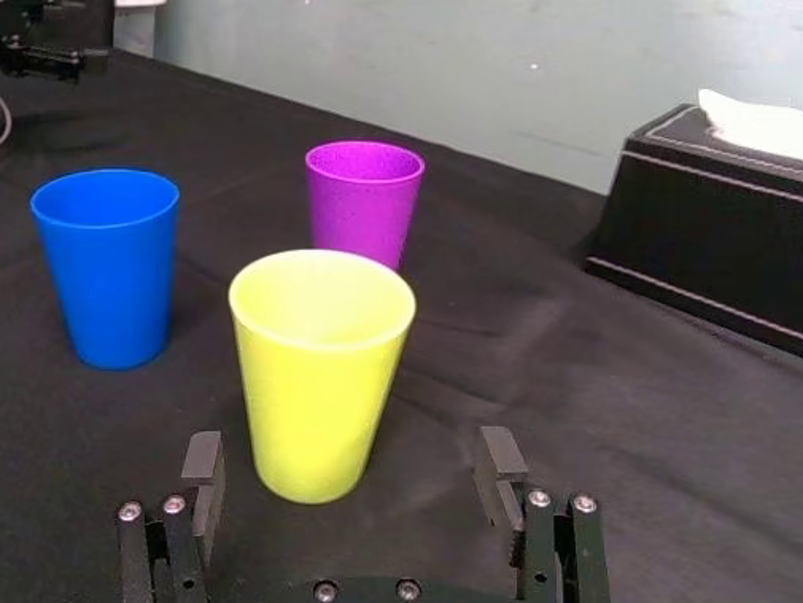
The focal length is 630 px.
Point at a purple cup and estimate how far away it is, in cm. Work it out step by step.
Position in the image: (363, 199)
Opposite edges: (309, 185), (412, 212)
Size in pixels = sqrt((412 - 309)^2 + (212 - 185)^2) = 106 px
True size: about 5.6 cm
Distance from the camera = focal length * true size / size in pixels = 630 * 5.6 / 106 = 33.3 cm
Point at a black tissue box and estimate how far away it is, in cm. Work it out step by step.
Position in the image: (721, 241)
Opposite edges: (695, 314), (772, 107)
Size in pixels = sqrt((772 - 695)^2 + (314 - 107)^2) = 221 px
True size: about 13.4 cm
Distance from the camera = focal length * true size / size in pixels = 630 * 13.4 / 221 = 38.2 cm
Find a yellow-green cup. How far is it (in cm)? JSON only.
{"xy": [321, 371], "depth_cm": 19.5}
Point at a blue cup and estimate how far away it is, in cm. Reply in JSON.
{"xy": [108, 264], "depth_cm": 26.3}
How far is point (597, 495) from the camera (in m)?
0.25
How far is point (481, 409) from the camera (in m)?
0.29
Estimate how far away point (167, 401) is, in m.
0.28
